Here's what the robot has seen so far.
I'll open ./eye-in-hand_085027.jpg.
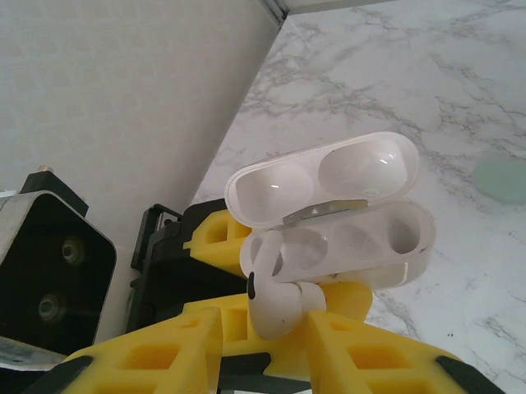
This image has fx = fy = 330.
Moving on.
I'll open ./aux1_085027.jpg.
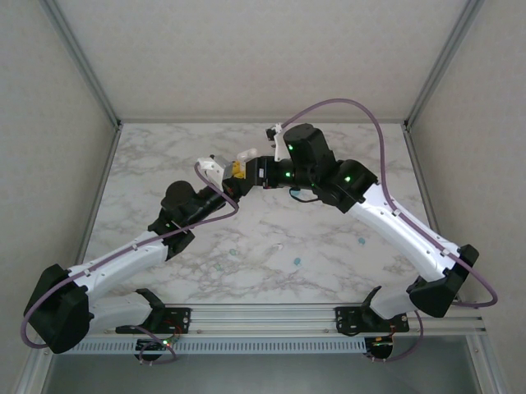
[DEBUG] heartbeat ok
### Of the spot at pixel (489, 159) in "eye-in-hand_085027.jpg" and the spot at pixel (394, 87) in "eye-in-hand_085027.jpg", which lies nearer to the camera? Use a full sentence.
Out of the spot at pixel (489, 159) in "eye-in-hand_085027.jpg" and the spot at pixel (394, 87) in "eye-in-hand_085027.jpg", closest to the camera is the spot at pixel (489, 159) in "eye-in-hand_085027.jpg".

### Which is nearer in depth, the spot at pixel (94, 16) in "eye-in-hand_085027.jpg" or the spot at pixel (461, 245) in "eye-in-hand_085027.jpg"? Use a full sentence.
Between the spot at pixel (461, 245) in "eye-in-hand_085027.jpg" and the spot at pixel (94, 16) in "eye-in-hand_085027.jpg", the nearer to the camera turns out to be the spot at pixel (461, 245) in "eye-in-hand_085027.jpg".

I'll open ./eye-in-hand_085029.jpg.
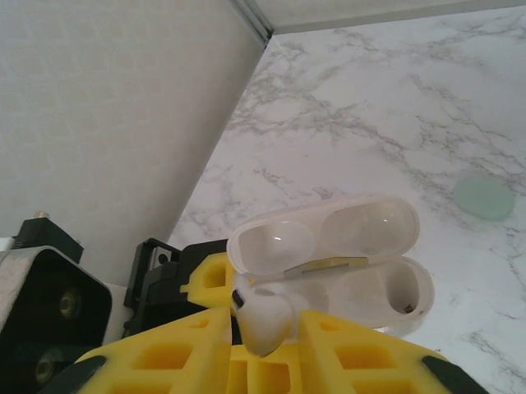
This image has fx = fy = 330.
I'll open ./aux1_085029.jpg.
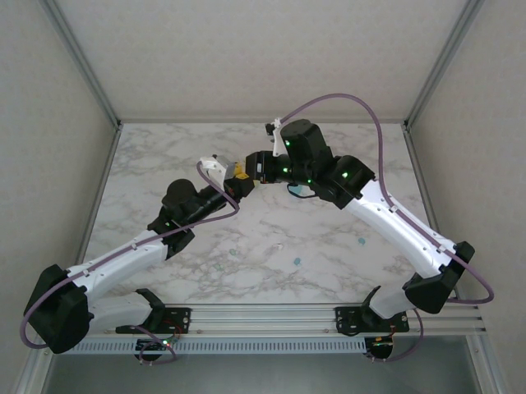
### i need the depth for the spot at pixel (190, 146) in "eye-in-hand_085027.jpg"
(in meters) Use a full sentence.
The spot at pixel (190, 146) in "eye-in-hand_085027.jpg" appears at a camera distance of 0.732 metres.

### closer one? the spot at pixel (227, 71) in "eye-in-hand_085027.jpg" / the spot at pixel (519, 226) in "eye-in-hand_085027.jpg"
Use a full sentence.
Between the spot at pixel (519, 226) in "eye-in-hand_085027.jpg" and the spot at pixel (227, 71) in "eye-in-hand_085027.jpg", the nearer to the camera turns out to be the spot at pixel (519, 226) in "eye-in-hand_085027.jpg".

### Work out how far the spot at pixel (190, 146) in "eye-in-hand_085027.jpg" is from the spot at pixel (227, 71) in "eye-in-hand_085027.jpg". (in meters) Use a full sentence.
Measured in 3D, the distance from the spot at pixel (190, 146) in "eye-in-hand_085027.jpg" to the spot at pixel (227, 71) in "eye-in-hand_085027.jpg" is 0.196 metres.

